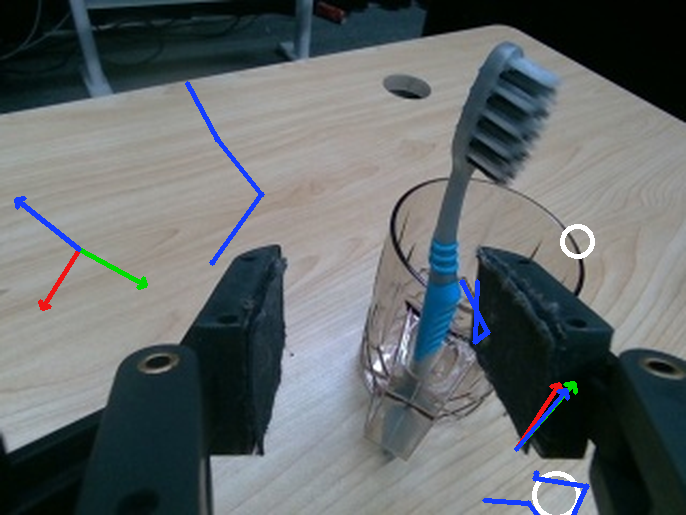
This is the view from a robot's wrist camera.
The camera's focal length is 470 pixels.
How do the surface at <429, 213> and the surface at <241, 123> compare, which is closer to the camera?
the surface at <429, 213>
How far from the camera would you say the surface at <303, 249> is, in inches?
11.9 in
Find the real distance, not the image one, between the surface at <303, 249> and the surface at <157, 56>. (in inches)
67.7 in
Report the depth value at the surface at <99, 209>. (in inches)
11.9 in
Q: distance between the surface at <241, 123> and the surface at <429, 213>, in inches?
9.1 in
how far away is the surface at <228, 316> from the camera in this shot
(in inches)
2.9 in
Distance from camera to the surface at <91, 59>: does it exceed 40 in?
yes
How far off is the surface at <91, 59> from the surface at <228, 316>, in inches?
63.7 in
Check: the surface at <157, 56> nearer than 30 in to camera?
no
